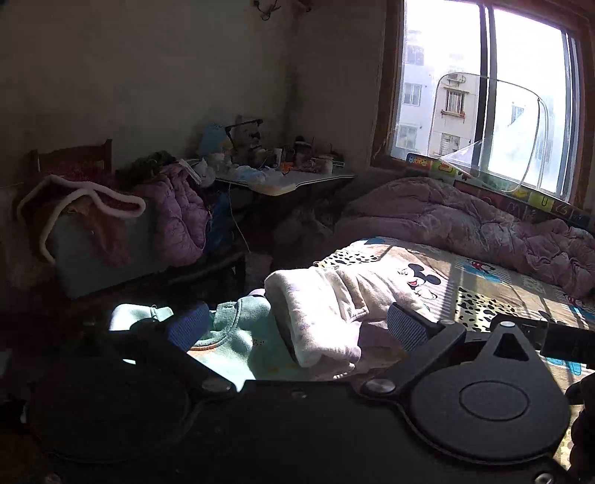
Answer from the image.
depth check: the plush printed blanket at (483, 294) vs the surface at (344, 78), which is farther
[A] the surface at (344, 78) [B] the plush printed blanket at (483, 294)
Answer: A
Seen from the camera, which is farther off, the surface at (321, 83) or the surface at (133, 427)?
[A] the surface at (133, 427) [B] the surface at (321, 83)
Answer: B
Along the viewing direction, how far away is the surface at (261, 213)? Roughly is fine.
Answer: 6 feet
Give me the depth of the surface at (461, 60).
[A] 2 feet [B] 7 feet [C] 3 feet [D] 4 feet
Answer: D
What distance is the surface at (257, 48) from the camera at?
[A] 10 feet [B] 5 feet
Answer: B
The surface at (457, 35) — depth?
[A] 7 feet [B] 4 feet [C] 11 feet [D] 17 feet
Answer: B
